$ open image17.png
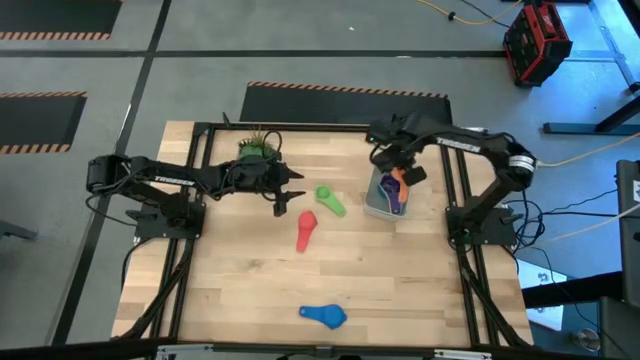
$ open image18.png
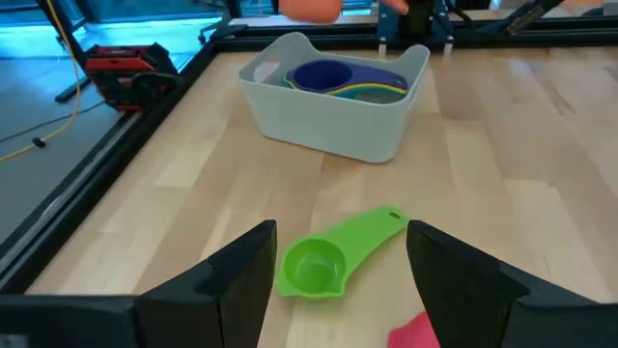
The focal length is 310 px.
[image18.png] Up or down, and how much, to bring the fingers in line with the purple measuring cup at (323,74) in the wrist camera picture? 4.2 cm up
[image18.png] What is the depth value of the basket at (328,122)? about 32.7 cm
